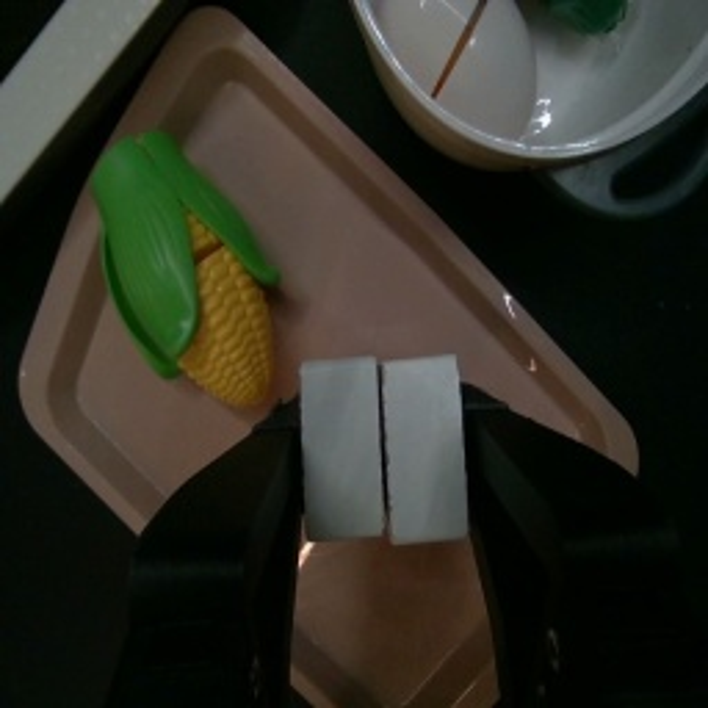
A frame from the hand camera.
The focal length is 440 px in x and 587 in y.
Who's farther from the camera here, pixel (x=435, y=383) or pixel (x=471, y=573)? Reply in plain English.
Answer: It's pixel (x=471, y=573).
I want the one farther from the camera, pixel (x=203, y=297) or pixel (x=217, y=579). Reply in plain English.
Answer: The more distant is pixel (x=203, y=297).
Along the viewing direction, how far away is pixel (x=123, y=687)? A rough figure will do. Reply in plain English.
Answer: The camera is 0.07m from pixel (x=123, y=687).
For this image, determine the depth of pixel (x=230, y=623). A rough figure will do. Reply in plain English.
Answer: 0.07m.
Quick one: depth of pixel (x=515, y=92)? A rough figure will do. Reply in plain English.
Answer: About 0.15m.
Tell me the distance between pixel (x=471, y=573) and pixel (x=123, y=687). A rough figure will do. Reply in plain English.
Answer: Around 0.14m.
